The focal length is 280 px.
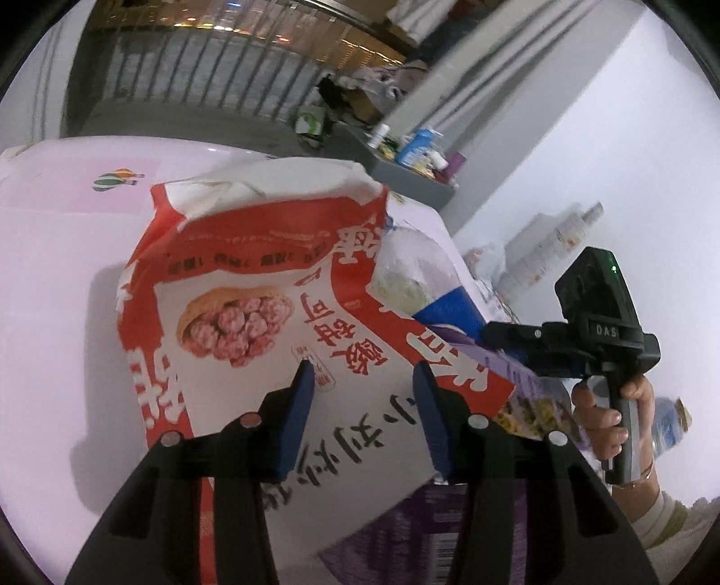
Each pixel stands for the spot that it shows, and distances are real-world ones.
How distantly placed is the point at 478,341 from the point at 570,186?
178.0cm

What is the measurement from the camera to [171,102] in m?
1.232

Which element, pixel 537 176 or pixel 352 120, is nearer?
pixel 537 176

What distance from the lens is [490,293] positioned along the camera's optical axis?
139.9 cm

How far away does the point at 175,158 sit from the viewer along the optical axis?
228mm

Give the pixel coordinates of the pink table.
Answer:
(54, 252)

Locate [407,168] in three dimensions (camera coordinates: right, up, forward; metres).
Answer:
(0.182, 0.509, 0.954)

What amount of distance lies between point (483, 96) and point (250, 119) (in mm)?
1559

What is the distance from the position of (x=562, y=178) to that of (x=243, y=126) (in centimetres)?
202.0

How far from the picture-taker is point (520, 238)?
1510 millimetres

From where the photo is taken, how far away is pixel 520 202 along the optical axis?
1264 mm

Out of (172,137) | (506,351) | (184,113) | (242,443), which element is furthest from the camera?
(184,113)

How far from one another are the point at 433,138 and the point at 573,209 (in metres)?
1.093

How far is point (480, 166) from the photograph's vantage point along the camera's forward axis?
1.187 metres

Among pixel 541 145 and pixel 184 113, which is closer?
pixel 541 145

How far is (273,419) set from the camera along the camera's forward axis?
0.079 meters

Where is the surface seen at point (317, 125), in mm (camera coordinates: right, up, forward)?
(-301, 1273, 1675)

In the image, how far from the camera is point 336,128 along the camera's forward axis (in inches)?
38.94
